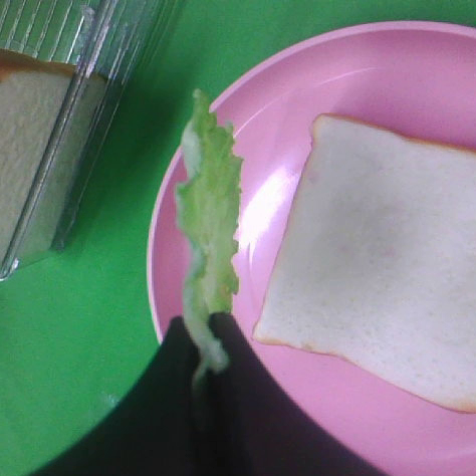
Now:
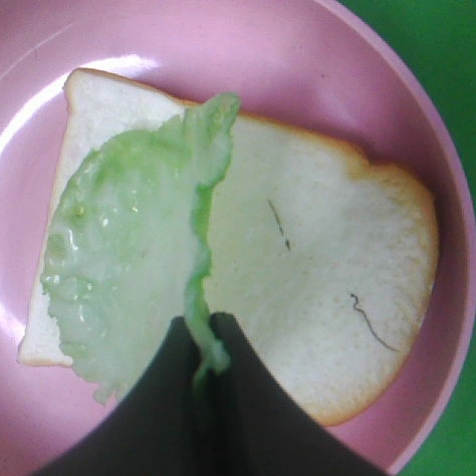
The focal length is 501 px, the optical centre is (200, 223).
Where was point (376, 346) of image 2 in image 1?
out of view
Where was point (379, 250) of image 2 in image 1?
out of view
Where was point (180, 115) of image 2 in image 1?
[406, 150]
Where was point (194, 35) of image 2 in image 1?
[418, 87]
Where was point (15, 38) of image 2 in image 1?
[274, 92]
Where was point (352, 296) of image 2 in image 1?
out of view
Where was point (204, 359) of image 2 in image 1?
on the gripper
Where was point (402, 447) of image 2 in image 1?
out of view
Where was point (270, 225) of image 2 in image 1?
out of view
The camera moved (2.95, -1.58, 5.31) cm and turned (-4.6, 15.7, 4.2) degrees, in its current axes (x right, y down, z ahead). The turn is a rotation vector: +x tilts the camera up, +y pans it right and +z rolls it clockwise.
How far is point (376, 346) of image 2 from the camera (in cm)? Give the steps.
Match in image 1: out of view, so can't triangulate
Depth ~ 16.4 cm
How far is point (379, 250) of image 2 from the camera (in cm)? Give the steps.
Match in image 1: out of view, so can't triangulate
Depth ~ 16.0 cm
